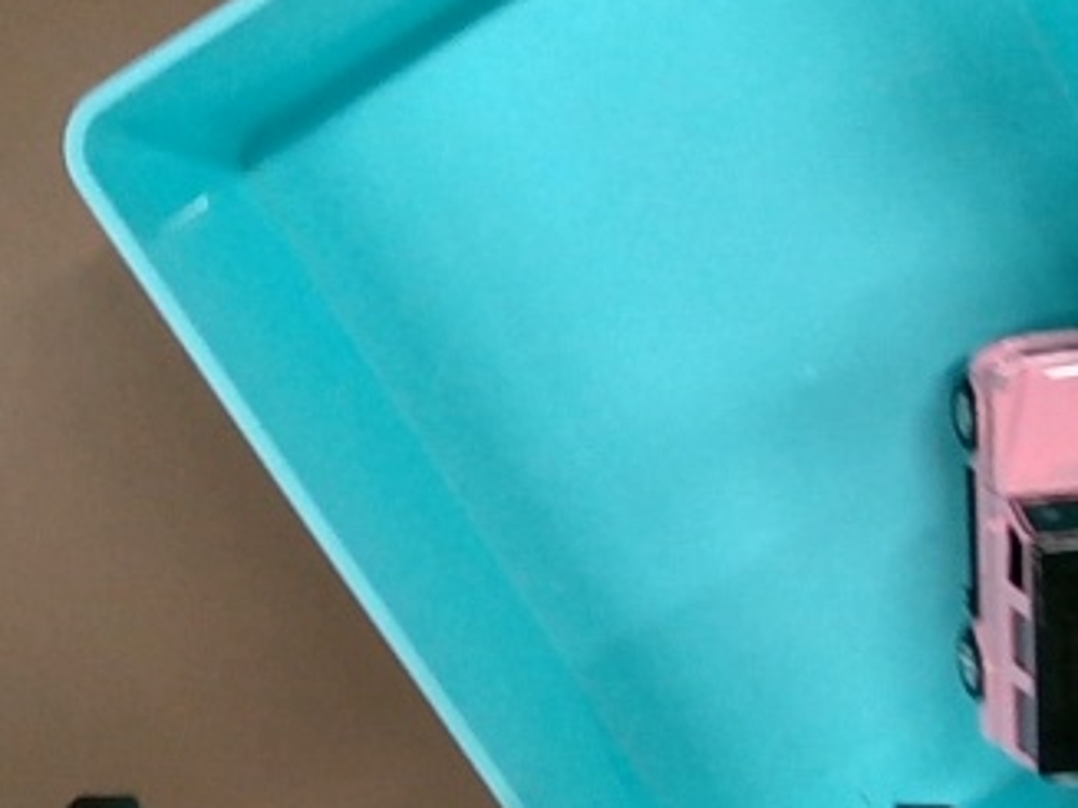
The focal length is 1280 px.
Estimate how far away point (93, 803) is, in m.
0.144
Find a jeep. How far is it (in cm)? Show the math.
Position in the image: (1066, 545)
Edges: (1066, 331), (1077, 776)
Span in pixels = √((1077 - 1066)² + (776 - 331)²) = 445 px
Actual span ≈ 12.1 cm
Depth = focal length · actual span / span in pixels = 1280 · 12.1 / 445 = 34.8 cm
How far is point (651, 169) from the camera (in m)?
0.387
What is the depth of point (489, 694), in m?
0.319
